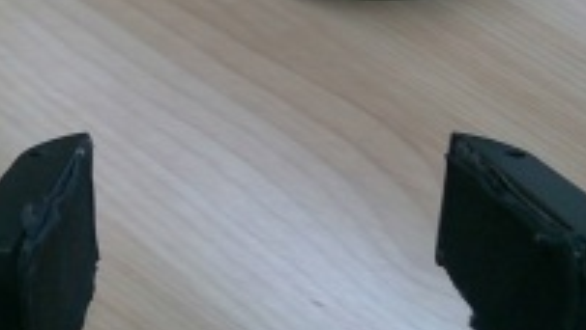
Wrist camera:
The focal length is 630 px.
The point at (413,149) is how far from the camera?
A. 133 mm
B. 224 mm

B.

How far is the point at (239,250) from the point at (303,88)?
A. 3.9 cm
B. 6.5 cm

B.

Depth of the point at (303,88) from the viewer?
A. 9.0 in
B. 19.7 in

A.

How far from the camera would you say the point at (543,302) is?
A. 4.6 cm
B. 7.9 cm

B.

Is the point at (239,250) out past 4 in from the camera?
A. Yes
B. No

A.

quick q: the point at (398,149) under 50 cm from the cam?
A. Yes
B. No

A.

